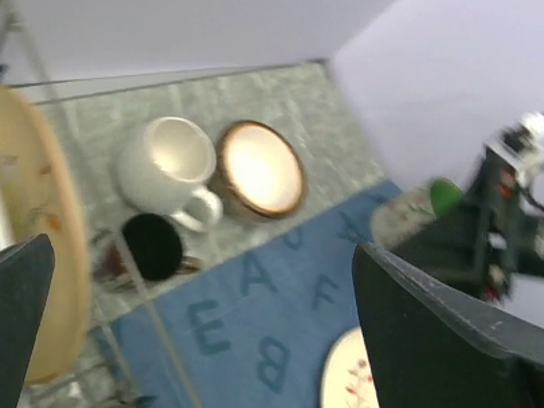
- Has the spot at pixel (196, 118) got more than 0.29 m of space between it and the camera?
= Yep.
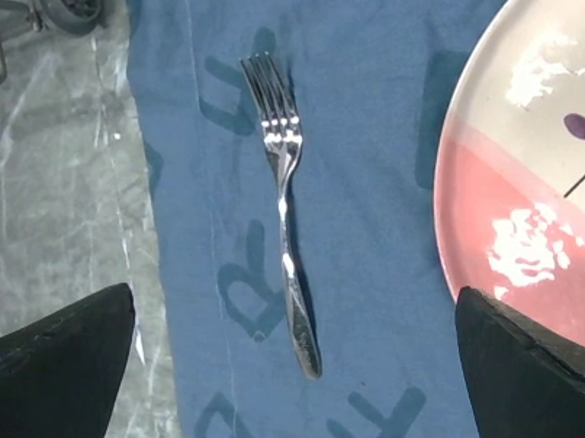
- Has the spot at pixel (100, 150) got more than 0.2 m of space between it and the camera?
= Yep.
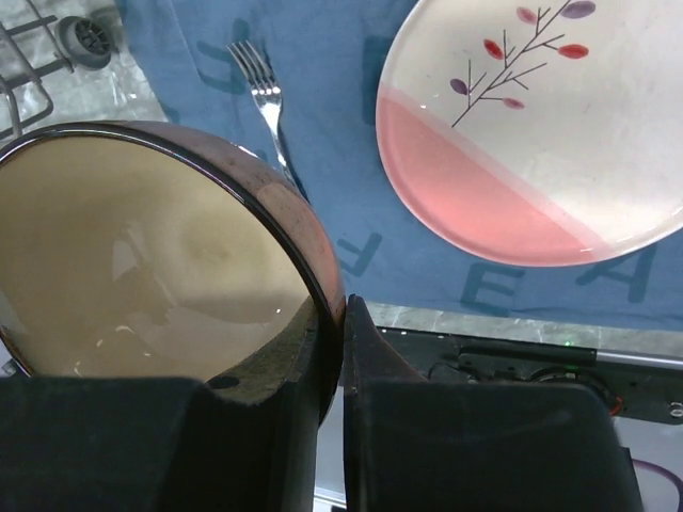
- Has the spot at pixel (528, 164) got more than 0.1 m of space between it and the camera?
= Yep.
